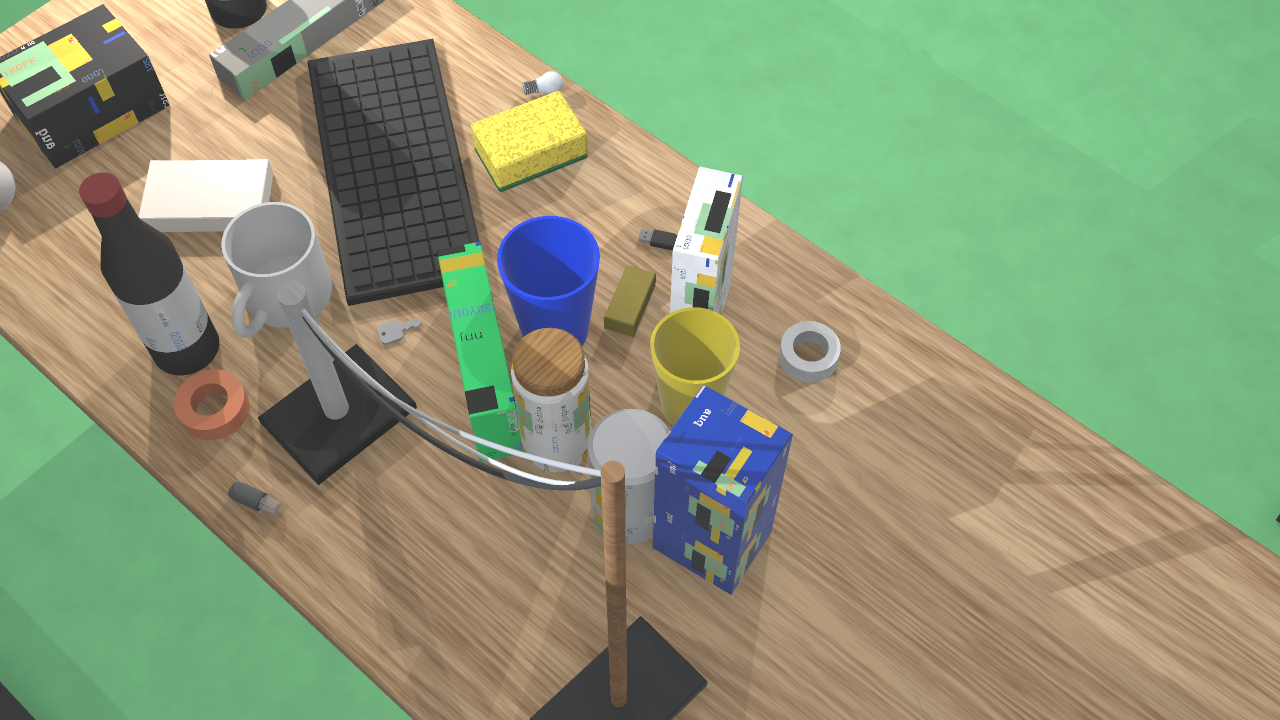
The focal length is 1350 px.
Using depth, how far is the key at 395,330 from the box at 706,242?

Roughly 32cm

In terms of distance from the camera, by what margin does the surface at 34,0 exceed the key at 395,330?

Roughly 108cm

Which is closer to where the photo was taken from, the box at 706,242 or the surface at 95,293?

The box at 706,242

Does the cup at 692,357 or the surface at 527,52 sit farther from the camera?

The surface at 527,52

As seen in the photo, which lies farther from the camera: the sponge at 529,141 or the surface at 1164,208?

The surface at 1164,208

